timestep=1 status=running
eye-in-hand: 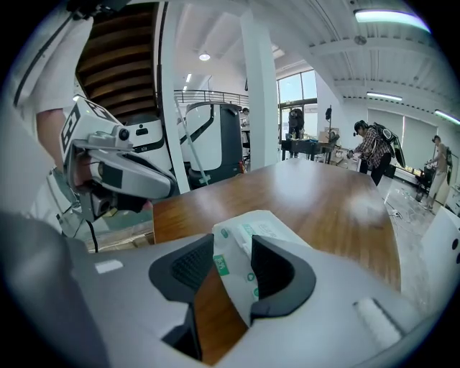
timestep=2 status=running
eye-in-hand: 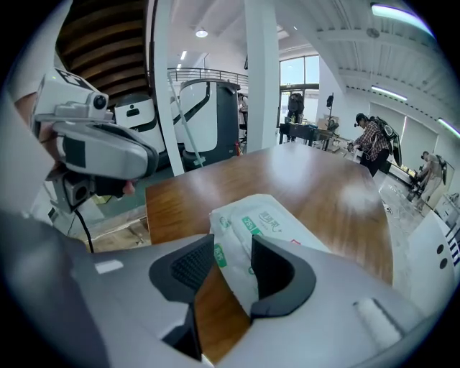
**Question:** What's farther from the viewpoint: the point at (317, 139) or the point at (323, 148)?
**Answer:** the point at (323, 148)

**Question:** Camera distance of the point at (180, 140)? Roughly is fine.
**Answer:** approximately 167 centimetres

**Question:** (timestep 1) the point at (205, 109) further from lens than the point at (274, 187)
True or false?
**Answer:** true

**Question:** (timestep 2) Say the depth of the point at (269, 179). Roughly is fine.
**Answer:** approximately 32 centimetres

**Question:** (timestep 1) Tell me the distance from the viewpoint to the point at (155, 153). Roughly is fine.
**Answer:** approximately 128 centimetres

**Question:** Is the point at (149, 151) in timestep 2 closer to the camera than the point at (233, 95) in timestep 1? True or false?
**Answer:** true

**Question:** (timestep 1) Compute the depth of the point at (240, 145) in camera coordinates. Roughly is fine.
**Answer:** approximately 138 centimetres

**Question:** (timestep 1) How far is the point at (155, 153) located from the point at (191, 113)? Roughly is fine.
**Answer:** approximately 74 centimetres

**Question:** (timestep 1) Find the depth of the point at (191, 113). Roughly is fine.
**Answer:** approximately 108 centimetres

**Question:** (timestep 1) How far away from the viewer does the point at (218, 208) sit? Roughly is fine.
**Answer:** approximately 29 centimetres

